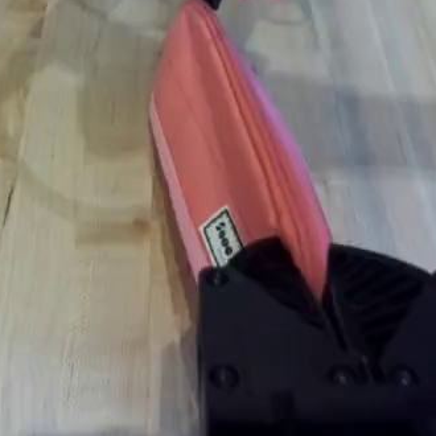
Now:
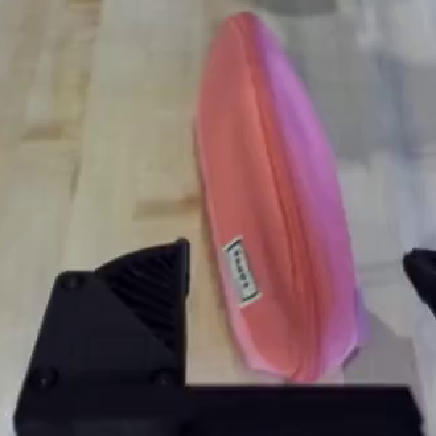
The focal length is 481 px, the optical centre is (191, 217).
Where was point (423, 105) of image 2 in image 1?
[378, 124]
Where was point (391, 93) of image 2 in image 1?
[346, 112]
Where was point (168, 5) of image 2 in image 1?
[114, 18]
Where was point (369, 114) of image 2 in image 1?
[325, 133]
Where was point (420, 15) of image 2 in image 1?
[370, 35]
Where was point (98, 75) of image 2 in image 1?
[37, 89]
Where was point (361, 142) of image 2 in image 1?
[318, 161]
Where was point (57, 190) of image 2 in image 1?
out of view
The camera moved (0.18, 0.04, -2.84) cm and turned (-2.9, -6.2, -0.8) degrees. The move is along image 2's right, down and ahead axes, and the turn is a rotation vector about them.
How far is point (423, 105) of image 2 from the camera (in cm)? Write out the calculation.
In image 1: (378, 124)
Lens distortion: small
Without the rotation = (378, 124) rotated by (2.9, 6.2, 0.8) degrees = (445, 96)
Shift in x = 445 - 423 = 22 px
Pixels from centre = 445 - 191 = 254 px
Depth = (focal length * move right - pixels from centre * move ahead) / shift = (481 * 0.18 - 254 * (-2.84)) / 22 = (86.58 - (-721.36)) / 22 = 807.94 / 22 = 36.7 cm
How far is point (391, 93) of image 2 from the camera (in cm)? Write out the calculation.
In image 1: (346, 112)
Lens distortion: small
Without the rotation = (346, 112) rotated by (2.9, 6.2, 0.8) degrees = (410, 84)
Shift in x = 410 - 391 = 19 px
Pixels from centre = 410 - 191 = 219 px
Depth = (focal length * move right - pixels from centre * move ahead) / shift = (481 * 0.18 - 219 * (-2.84)) / 19 = (86.58 - (-621.96)) / 19 = 708.54 / 19 = 37.3 cm
